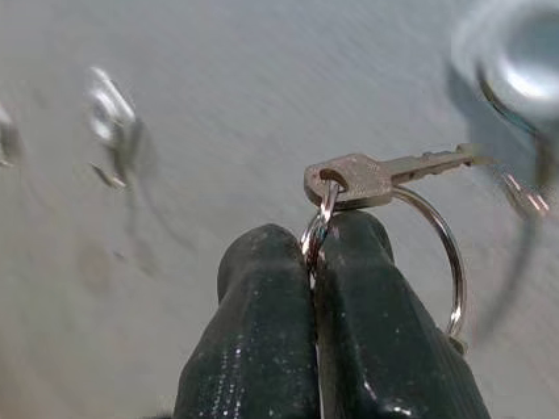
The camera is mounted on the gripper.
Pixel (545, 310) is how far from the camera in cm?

15.3

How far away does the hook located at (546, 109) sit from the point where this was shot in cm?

12.7

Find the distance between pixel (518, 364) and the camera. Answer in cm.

16.5

